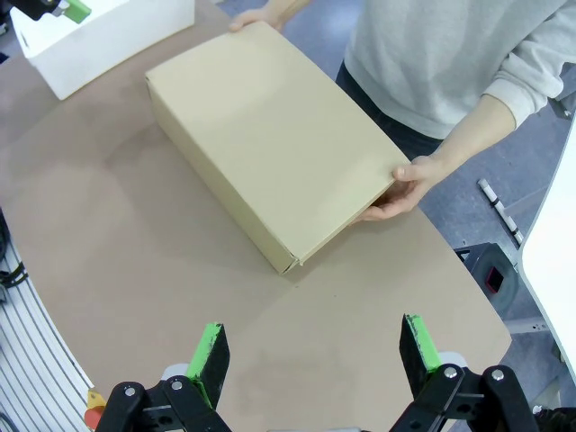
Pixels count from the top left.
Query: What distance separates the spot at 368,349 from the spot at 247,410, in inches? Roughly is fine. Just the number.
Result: 8
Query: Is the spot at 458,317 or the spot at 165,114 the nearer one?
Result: spot at 165,114
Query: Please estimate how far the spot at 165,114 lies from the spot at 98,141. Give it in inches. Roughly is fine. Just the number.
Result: 6
